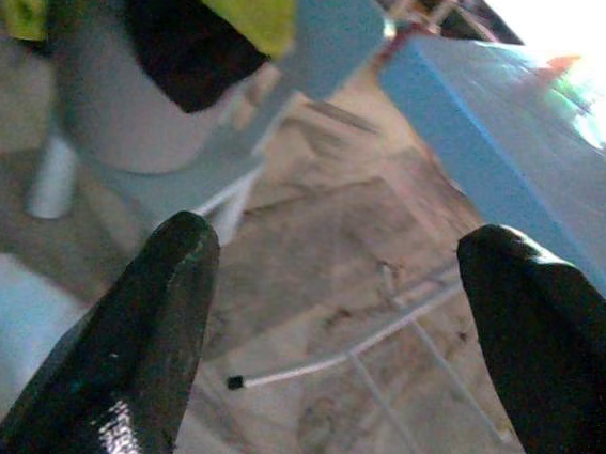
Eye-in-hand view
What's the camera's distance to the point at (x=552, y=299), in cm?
6.7 centimetres

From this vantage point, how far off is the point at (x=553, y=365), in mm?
67 millimetres

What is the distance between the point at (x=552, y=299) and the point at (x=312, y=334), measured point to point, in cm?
97.2 centimetres

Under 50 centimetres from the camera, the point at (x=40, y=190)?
no

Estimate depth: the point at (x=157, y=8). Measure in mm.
406 millimetres

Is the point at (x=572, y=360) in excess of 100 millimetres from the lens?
no

